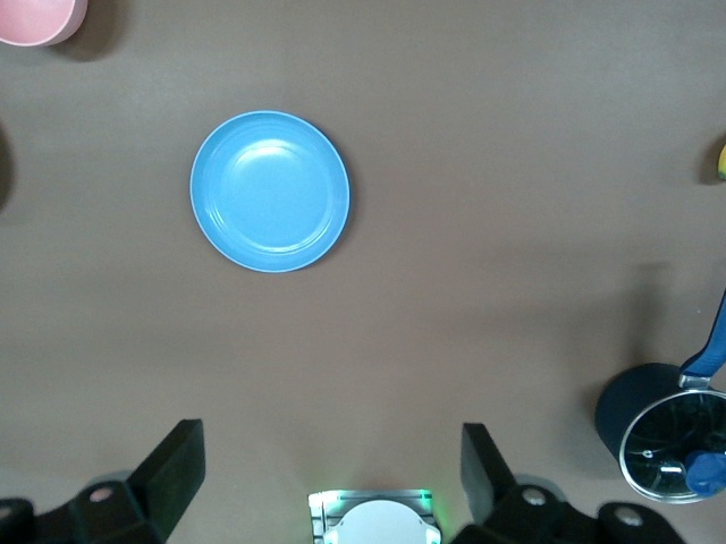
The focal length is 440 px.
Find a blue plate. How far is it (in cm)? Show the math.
Pixel: (270, 192)
Edge pixels: (269, 111), (269, 271)
Apparent size = 271 - 111 = 160 px
Actual size ≈ 19.9 cm
Distance = focal length * actual size / apparent size = 440 * 19.9 / 160 = 54.7 cm
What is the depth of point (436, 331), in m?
0.615
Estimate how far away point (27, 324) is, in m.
0.629
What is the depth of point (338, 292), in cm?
60.3
